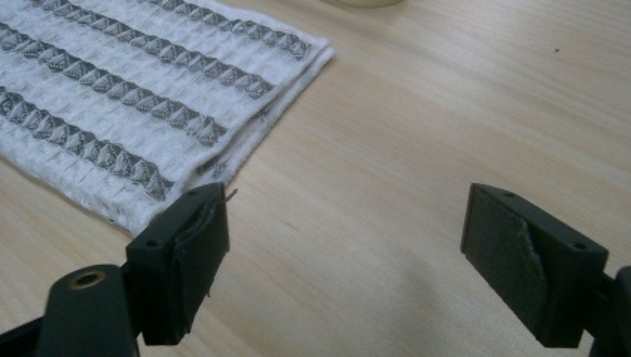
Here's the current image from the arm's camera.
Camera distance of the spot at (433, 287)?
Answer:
Roughly 0.121 m from the viewpoint.
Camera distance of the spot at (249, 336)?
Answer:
Roughly 0.114 m from the viewpoint.
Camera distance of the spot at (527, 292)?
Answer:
Roughly 0.071 m from the viewpoint.
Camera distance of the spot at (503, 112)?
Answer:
Roughly 0.162 m from the viewpoint.
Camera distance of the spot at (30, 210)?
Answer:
Roughly 0.140 m from the viewpoint.
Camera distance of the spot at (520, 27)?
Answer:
Roughly 0.193 m from the viewpoint.
